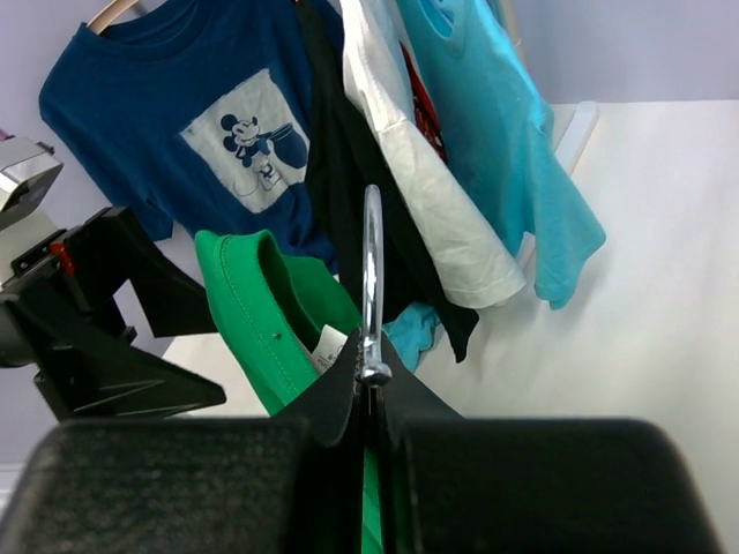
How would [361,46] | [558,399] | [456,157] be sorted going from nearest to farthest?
1. [361,46]
2. [558,399]
3. [456,157]

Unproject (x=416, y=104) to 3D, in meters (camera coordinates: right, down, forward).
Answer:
(0.057, -0.239, 0.607)

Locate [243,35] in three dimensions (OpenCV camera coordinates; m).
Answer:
(-0.198, -0.372, 0.676)

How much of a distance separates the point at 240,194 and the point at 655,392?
2.171 feet

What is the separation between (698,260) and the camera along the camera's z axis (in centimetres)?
51.5

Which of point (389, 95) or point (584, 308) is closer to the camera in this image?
point (389, 95)

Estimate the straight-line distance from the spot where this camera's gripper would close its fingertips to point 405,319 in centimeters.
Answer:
45.8

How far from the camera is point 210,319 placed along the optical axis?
331 mm

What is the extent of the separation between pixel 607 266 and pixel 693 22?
31.8 centimetres

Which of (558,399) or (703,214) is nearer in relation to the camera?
(558,399)

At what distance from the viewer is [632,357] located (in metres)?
0.489

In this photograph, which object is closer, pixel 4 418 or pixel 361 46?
pixel 361 46

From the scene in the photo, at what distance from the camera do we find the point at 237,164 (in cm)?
75.6

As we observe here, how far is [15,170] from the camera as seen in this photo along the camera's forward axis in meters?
0.217

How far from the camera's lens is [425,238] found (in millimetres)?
403

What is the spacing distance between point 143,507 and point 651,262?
0.615 meters

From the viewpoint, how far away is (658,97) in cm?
65.1

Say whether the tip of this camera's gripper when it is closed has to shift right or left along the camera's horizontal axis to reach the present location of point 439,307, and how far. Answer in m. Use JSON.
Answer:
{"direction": "right", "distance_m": 0.066}

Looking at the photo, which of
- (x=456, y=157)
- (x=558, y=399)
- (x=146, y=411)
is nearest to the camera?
(x=146, y=411)

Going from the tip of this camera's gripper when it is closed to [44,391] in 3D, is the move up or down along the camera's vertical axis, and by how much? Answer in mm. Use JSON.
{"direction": "down", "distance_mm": 38}

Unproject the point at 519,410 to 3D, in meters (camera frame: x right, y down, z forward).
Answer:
(0.164, 0.145, 0.509)

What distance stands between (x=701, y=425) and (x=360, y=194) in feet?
1.297

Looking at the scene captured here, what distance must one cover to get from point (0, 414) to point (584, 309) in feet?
2.776

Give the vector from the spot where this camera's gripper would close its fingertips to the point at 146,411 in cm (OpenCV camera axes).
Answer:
(-13.1, 5.6, 11.3)

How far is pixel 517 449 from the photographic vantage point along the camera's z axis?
3.2 centimetres

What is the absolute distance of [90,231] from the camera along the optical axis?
11.09 inches

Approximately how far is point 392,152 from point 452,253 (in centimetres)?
11.3
